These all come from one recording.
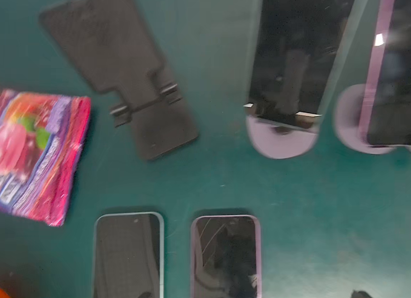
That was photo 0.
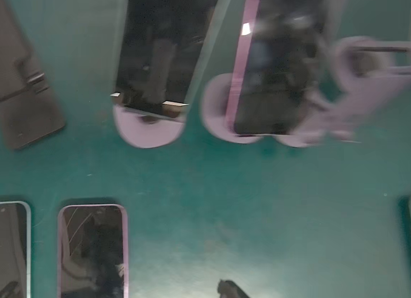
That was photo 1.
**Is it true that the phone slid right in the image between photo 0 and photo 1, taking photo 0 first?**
no

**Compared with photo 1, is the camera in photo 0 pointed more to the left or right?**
left

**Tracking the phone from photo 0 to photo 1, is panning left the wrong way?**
no

